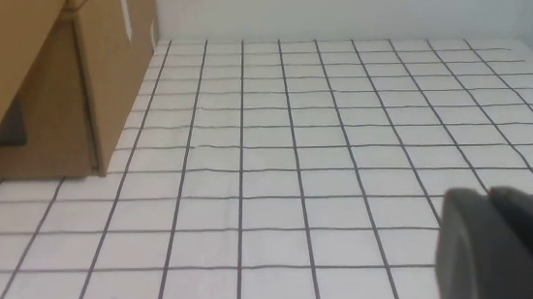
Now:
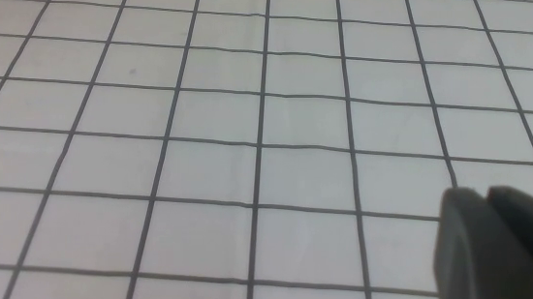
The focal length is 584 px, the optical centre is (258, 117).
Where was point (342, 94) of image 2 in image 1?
out of view
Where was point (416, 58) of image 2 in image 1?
[380, 262]
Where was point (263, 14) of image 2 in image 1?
[236, 228]
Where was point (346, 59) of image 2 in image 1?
[316, 268]
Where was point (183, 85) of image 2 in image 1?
out of view
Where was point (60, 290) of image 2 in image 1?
out of view
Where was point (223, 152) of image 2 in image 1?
out of view
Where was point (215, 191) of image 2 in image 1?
out of view
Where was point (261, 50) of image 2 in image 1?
[235, 265]
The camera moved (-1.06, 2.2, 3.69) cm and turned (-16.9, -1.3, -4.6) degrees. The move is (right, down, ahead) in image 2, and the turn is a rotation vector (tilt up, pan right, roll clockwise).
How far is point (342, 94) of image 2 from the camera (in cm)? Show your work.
Same point in image 1: out of view, so can't triangulate
Depth by eye: about 33.2 cm
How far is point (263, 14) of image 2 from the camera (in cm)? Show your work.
Same point in image 1: (236, 228)
Lens distortion: small
With the camera's turn undone = (236, 228) rotated by (16.9, 1.3, 4.6) degrees = (248, 53)
Parallax in y = 53 - 14 = 39 px
Pixels from centre = 53 - 117 = -64 px
Depth = (focal length * move down - pixels from centre * move ahead) / parallax = (584 * 2.2 - (-64) * 3.69) / 39 = (1284.8 - (-236.16)) / 39 = 1520.96 / 39 = 39.0 cm
